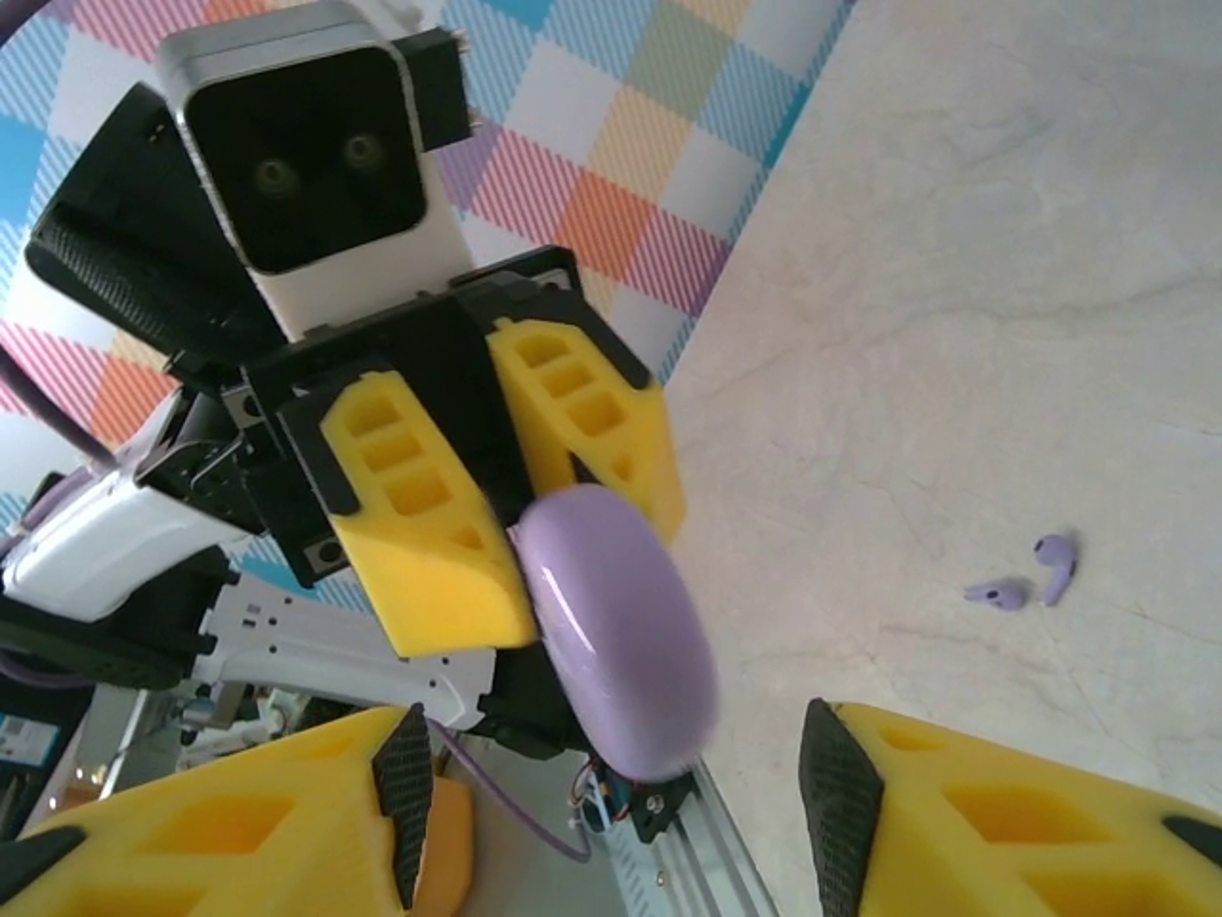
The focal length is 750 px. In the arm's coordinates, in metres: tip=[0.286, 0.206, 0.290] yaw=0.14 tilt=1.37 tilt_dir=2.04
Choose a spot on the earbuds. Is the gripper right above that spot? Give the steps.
Earbuds: at (1056, 556)
Going straight down, the gripper lands: right of the picture
Error right in the picture ≈ -0.057 m
Error up in the picture ≈ 0.157 m
Picture right, in the arm's axes = (cos(yaw), sin(yaw)) = (cos(0.14), sin(0.14)) = (0.990, 0.140)
Picture up, in the arm's axes = (-sin(yaw), cos(yaw)) = (-0.140, 0.990)
Move = error right × picture right + error up × picture up = -0.057 × (0.990, 0.140) + 0.157 × (-0.140, 0.990) = (-0.078, 0.147) m
Target = tip + move = (0.286, 0.206) + (-0.078, 0.147) = (0.208, 0.353) m
Distance to move = √((-0.078)² + 0.147²) = 0.166 m
Lined up (within 0.02 m)? 0.166 ≥ 0.02, so no
